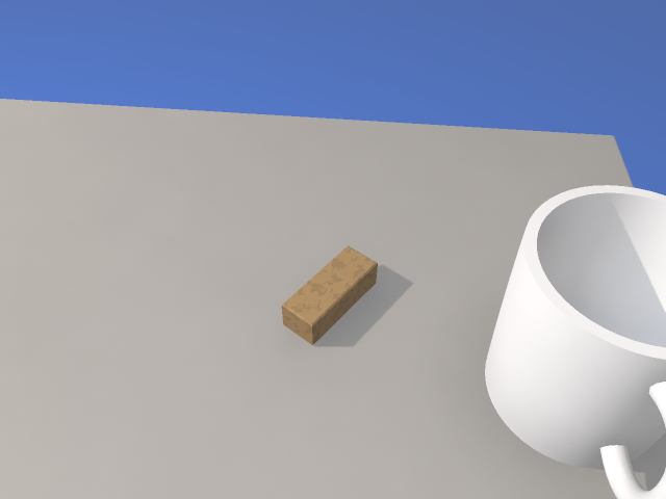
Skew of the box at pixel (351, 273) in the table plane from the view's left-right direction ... 51°
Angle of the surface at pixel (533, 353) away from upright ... 1°
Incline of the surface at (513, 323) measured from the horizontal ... 89°
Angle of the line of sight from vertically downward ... 43°
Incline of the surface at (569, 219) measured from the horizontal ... 89°
